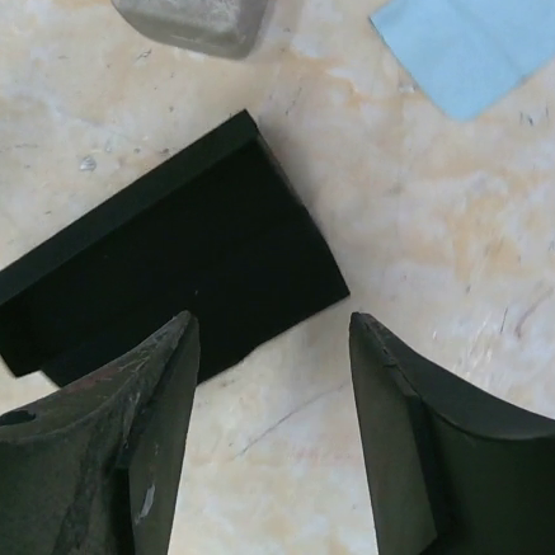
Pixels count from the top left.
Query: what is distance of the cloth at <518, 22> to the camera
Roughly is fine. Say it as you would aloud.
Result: twenty-three centimetres
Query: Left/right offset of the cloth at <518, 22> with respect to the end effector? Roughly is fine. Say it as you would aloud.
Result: eleven centimetres right
